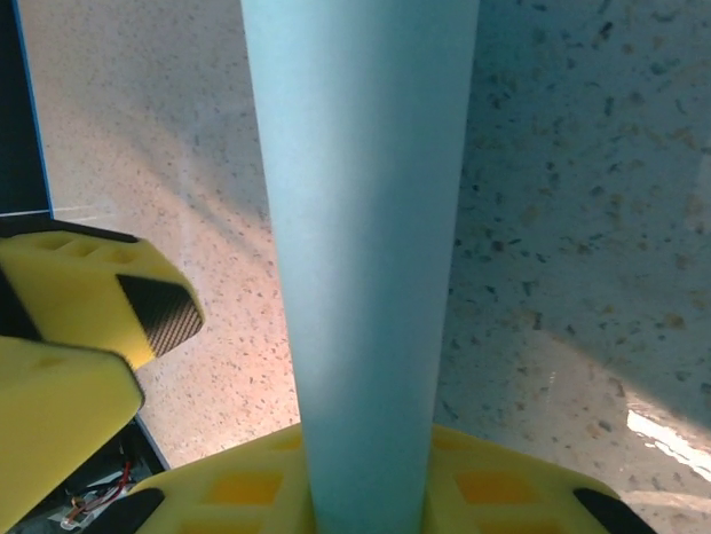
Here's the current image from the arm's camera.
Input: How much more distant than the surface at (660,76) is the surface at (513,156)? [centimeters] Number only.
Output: 2.4
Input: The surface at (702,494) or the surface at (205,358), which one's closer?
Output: surface at (702,494)
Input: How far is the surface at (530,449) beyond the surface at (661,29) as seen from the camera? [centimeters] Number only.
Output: 3.7
